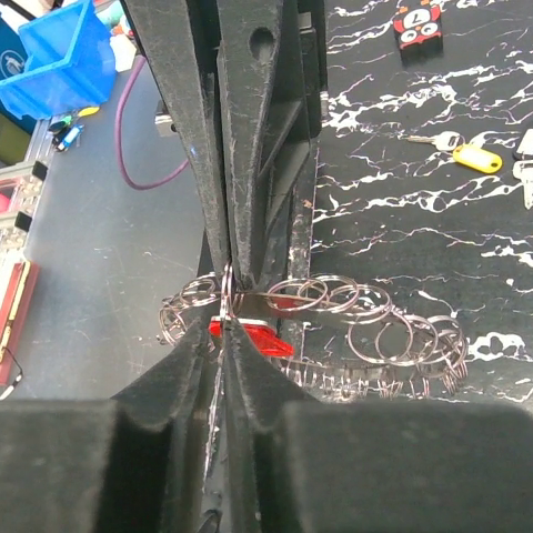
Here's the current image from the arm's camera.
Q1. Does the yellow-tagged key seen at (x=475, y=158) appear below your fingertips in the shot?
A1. no

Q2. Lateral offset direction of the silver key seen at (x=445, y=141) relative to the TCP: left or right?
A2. right

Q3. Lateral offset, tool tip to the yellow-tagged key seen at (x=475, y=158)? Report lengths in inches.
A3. right by 10.6 inches

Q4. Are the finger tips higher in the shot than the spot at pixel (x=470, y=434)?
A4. yes

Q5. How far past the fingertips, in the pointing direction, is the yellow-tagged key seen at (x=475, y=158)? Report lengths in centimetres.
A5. 30.5 centimetres

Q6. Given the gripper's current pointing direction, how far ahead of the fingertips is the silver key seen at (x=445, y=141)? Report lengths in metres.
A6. 0.340 metres

